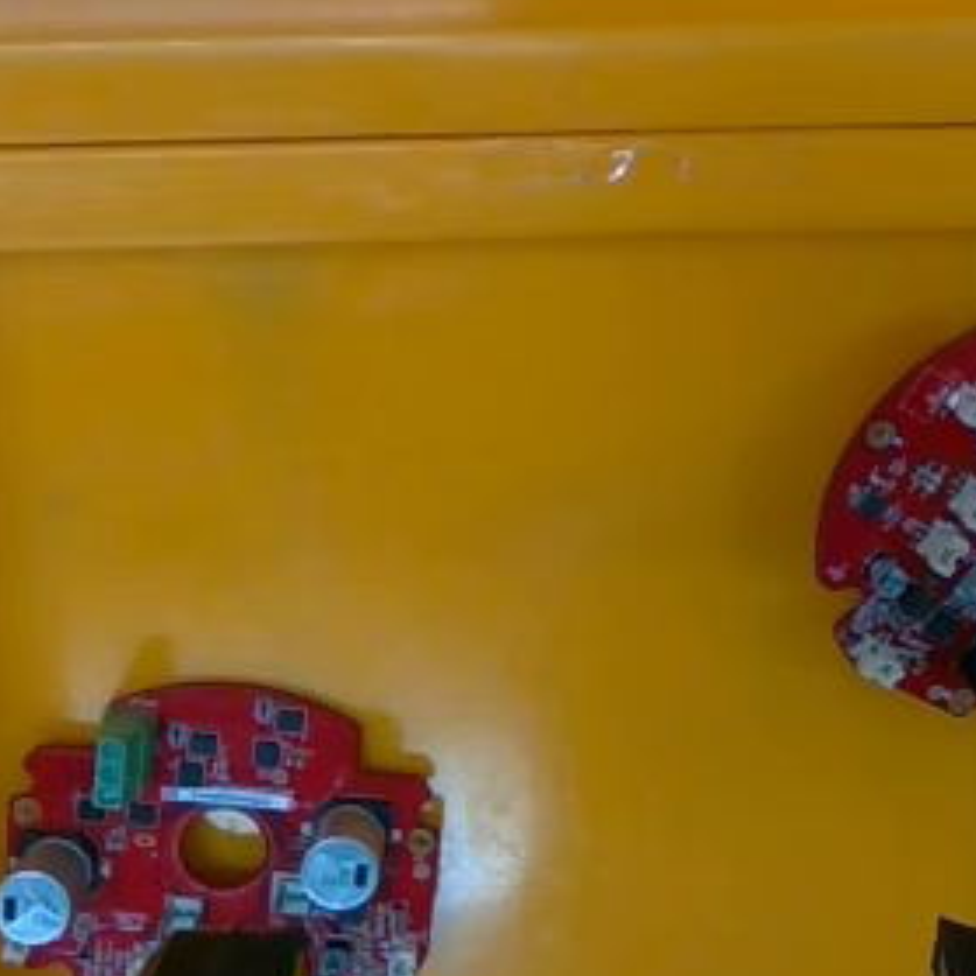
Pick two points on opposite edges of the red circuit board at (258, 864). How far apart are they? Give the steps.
Real size ≈ 9.1 cm
Endpoints: (10, 853), (436, 872)
Apparent size = √((436 − 10)² + (872 − 853)²) = 426 px
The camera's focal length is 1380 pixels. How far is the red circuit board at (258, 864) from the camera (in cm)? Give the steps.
Distance = focal length × real size ÷ apparent size = 1380 × 9.1 ÷ 426 = 29.5 cm
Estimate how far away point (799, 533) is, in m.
0.286
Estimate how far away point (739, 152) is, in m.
0.199
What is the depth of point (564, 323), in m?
0.271
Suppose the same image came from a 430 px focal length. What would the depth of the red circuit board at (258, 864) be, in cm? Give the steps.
Distance = focal length × real size ÷ apparent size = 430 × 9.1 ÷ 426 = 9.2 cm
